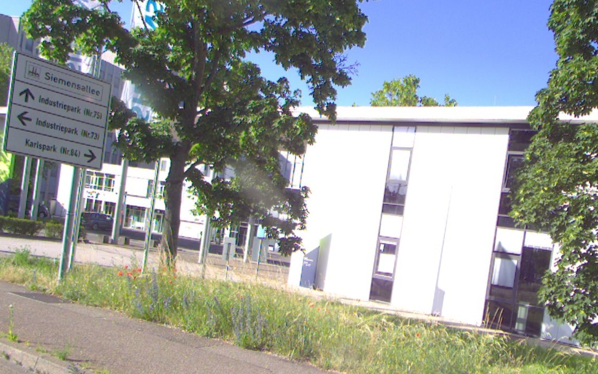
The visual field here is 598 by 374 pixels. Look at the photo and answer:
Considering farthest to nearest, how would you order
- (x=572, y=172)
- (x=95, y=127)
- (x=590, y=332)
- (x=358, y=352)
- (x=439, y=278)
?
1. (x=439, y=278)
2. (x=95, y=127)
3. (x=572, y=172)
4. (x=590, y=332)
5. (x=358, y=352)

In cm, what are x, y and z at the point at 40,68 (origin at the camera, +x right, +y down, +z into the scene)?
(-478, -207, 1184)

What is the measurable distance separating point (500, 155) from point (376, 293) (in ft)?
33.5

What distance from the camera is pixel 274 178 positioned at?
1706 cm

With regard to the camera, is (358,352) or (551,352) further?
(551,352)

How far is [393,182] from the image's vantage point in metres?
24.5

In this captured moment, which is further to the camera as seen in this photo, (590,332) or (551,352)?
(551,352)

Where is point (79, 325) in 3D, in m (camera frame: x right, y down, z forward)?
(-3.01, 1.88, 8.19)

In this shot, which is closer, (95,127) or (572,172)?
(572,172)

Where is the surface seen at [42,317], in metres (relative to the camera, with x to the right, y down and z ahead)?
(-3.62, 1.82, 8.50)

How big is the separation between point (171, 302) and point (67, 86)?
5181mm

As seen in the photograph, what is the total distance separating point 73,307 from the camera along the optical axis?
988 cm

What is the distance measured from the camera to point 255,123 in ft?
43.7

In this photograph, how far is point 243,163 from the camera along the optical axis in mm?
18393

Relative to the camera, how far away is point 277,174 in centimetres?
1721

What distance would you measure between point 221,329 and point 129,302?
2.45 meters

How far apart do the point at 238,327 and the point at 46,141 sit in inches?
242

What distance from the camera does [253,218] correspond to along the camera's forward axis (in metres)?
15.1

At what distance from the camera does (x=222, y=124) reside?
14.1m

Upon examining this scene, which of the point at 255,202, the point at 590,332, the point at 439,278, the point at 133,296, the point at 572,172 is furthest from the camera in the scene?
the point at 439,278

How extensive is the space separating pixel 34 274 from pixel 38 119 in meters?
4.69

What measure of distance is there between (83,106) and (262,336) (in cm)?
681

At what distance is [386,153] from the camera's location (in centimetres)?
2499
